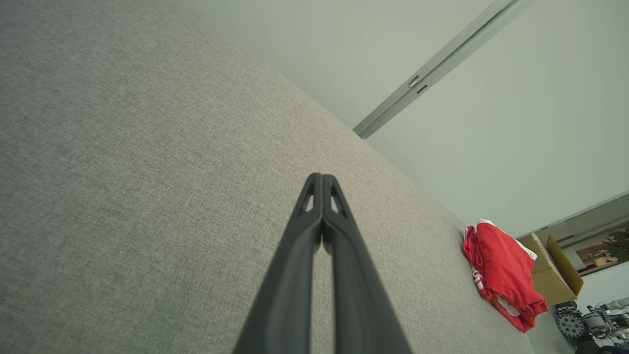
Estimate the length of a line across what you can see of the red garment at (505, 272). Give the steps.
Physical size ≈ 22.1 cm
Opposite edges: (486, 222), (527, 330)
Apparent size = √((527 − 486)² + (330 − 222)²) = 116 px
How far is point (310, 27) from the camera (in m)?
0.586
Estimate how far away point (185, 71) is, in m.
0.240
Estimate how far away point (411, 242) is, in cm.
33.6
